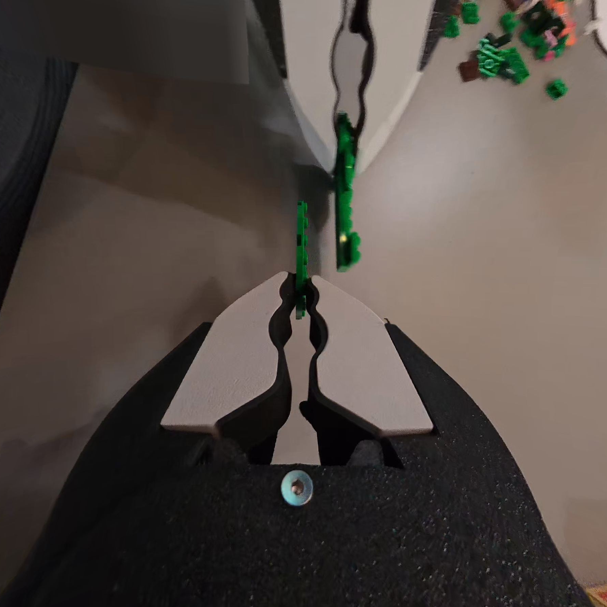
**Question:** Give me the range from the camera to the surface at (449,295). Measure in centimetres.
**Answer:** Looks like 23.4 cm.

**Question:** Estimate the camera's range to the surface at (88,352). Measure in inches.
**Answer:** It's roughly 6.3 in from the lens.

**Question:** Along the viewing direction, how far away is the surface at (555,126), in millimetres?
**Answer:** 278 mm or so.

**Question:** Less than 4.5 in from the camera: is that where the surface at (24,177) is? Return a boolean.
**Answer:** False

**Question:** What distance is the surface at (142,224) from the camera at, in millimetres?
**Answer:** About 171 mm.

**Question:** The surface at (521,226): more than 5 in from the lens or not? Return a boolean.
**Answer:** True

